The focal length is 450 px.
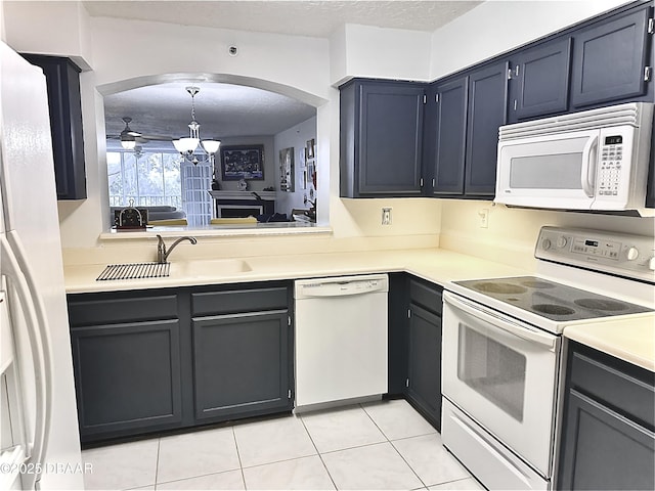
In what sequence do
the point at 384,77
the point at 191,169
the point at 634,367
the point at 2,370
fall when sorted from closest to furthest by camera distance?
the point at 2,370 → the point at 634,367 → the point at 384,77 → the point at 191,169

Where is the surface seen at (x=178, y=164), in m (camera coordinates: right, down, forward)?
(-3.56, -1.94, 10.83)

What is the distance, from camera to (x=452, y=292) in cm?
220

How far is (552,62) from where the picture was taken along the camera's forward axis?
1988mm

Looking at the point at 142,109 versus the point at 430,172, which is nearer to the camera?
the point at 430,172

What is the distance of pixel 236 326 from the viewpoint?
2455 millimetres

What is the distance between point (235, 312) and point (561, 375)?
1.57 meters

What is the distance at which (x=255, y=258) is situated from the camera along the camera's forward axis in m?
2.98

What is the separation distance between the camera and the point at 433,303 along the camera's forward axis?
7.96 ft

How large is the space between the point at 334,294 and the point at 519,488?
125cm

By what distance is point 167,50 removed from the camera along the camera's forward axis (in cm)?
271

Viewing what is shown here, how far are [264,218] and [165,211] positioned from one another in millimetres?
1631

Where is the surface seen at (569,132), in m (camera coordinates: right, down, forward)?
(0.97, -0.45, 1.82)

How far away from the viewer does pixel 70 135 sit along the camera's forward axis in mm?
2395

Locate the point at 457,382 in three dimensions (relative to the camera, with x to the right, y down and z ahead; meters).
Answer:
(0.63, 0.66, 2.18)

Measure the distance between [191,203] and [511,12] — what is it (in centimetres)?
962

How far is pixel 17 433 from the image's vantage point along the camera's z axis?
1235 mm

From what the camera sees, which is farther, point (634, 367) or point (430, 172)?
point (430, 172)

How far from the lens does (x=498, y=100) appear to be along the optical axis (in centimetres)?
230

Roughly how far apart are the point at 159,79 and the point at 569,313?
258 cm

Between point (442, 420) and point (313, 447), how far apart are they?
0.68 m

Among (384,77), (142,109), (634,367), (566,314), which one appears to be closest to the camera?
(634,367)

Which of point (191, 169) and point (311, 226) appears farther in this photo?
point (191, 169)
